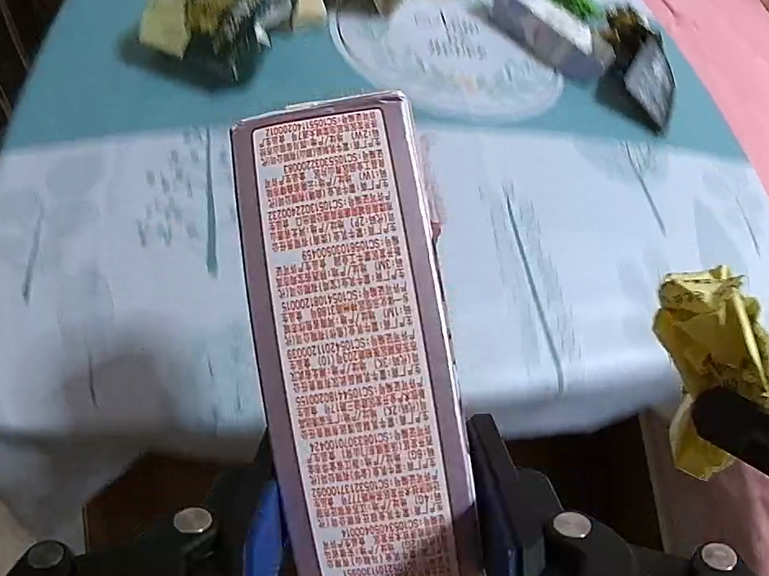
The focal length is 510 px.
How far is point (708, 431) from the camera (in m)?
0.140
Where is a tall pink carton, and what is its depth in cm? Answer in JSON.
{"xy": [353, 370], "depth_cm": 9.1}
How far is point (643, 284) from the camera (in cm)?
30.3
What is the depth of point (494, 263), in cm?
29.1
